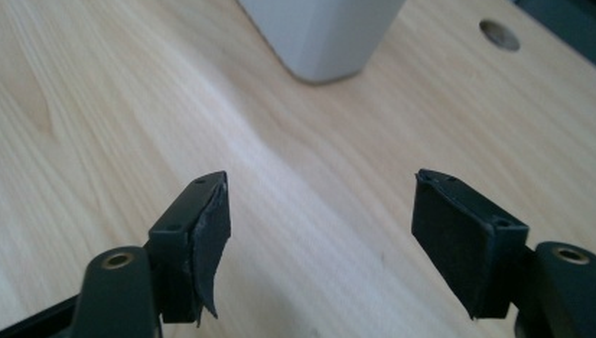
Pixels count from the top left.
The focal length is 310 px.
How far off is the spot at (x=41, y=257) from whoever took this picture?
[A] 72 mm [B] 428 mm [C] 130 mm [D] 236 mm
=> C
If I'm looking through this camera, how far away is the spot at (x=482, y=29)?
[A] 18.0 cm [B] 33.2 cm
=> B
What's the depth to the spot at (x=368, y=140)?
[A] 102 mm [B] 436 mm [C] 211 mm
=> C
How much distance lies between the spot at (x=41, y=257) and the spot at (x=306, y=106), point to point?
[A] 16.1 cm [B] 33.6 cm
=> A
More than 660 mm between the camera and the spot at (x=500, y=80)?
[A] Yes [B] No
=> B
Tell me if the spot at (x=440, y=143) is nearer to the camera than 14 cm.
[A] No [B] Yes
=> A
